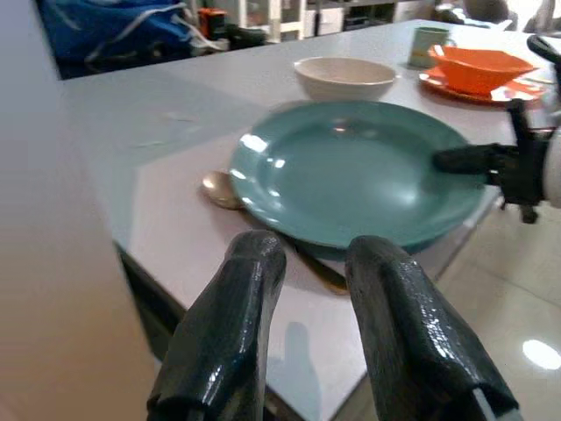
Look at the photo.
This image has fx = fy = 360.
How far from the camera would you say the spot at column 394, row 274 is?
around 7.2 centimeters
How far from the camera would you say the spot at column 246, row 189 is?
around 32.1 centimeters
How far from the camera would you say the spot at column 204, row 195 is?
around 34.1 centimeters
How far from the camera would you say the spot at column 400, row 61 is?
around 76.8 centimeters
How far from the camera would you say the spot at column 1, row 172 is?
around 17.8 centimeters
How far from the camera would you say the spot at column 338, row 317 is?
around 24.3 centimeters
